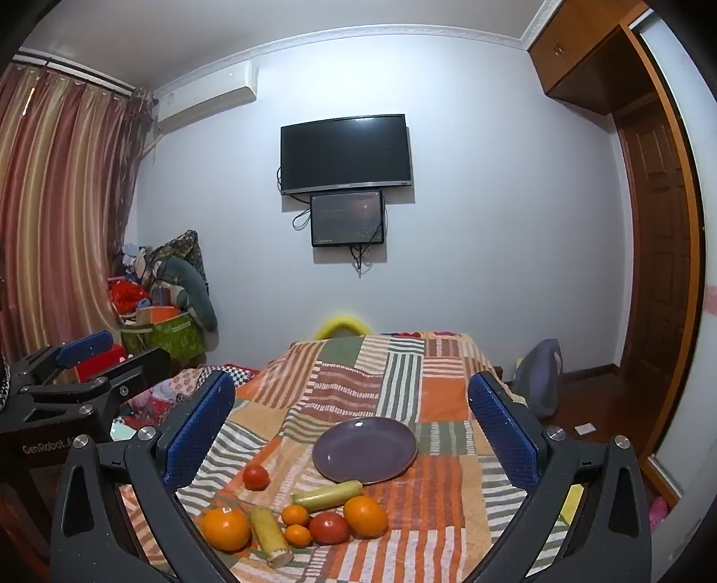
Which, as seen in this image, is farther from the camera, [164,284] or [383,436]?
[164,284]

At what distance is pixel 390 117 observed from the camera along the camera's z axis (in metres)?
1.30

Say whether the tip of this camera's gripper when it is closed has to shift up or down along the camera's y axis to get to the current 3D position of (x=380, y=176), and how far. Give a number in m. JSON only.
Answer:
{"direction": "up", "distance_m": 0.675}

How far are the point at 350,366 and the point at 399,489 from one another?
0.43 m

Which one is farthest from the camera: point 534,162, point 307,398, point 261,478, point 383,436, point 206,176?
point 206,176

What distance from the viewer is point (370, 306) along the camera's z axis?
1564mm

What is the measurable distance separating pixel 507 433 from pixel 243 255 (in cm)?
171.7

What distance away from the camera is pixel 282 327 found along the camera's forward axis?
1653 mm

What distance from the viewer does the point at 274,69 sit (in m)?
1.37

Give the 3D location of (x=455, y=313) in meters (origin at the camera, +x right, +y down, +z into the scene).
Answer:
(0.602, 0.091, 1.505)

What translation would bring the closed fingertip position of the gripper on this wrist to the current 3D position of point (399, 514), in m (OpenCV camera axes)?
(0.068, 0.267, 0.165)

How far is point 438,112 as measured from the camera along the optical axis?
4.307 feet

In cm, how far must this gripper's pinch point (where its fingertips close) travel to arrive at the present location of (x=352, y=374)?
62.4

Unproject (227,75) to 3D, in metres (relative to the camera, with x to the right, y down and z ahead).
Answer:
(-0.825, -1.489, 1.274)

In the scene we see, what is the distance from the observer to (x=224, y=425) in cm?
49.8

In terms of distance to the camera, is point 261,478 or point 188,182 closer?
point 261,478

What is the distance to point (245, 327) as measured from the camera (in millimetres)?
1686

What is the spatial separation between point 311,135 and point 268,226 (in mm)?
597

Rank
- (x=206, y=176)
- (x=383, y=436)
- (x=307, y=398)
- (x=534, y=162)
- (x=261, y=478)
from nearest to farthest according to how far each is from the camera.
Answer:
1. (x=261, y=478)
2. (x=383, y=436)
3. (x=307, y=398)
4. (x=534, y=162)
5. (x=206, y=176)

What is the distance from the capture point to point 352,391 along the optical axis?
2.237ft

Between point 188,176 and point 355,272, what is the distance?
136.2cm

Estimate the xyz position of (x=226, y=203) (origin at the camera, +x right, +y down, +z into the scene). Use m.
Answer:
(-0.783, -0.596, 1.569)

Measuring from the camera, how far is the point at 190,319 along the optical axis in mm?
1561

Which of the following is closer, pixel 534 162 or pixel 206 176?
pixel 534 162

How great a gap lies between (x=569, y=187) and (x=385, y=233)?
129.4 cm

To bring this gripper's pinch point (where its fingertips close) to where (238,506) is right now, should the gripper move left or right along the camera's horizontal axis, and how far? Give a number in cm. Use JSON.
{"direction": "left", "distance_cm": 17.1}

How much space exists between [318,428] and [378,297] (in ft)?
3.47
